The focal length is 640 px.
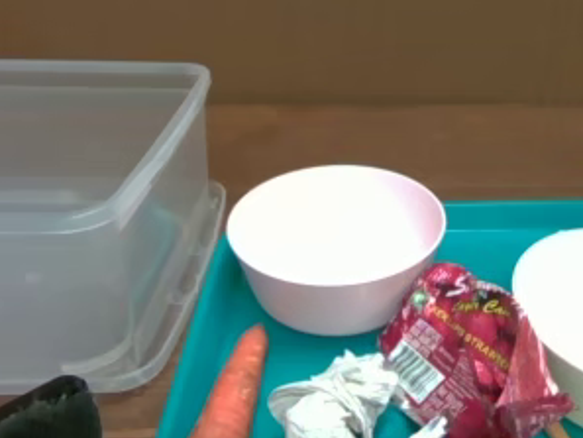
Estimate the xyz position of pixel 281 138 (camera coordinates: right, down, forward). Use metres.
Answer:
(-0.007, -0.069, 0.554)

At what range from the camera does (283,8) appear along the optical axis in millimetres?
563

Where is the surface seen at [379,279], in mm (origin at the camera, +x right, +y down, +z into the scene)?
(43, 29, 308)

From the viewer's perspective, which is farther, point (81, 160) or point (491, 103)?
point (491, 103)

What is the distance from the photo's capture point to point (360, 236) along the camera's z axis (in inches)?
15.87

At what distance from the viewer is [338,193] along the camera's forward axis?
1.305 ft

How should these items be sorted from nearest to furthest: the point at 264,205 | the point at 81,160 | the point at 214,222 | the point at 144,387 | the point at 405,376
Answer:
the point at 405,376 → the point at 144,387 → the point at 264,205 → the point at 214,222 → the point at 81,160

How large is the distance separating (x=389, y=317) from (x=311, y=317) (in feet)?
0.134

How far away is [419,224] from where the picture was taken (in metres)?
0.373

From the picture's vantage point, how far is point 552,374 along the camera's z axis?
267 millimetres

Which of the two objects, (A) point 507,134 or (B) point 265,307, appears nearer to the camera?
(B) point 265,307

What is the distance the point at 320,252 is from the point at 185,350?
0.108m

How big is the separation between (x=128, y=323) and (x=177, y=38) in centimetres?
34.8

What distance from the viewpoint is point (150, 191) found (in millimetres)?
300

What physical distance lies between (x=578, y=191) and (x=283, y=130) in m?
0.254

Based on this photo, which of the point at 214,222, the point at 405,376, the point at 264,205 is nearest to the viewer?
the point at 405,376

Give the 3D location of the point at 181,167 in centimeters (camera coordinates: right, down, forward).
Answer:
(-5.7, -2.8, 35.4)

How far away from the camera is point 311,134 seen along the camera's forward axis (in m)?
0.555

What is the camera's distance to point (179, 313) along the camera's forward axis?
0.356m

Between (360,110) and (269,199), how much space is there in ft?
0.801

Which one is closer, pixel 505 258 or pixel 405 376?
pixel 405 376

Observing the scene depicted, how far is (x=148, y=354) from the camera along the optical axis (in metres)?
0.339

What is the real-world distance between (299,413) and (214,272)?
128 mm
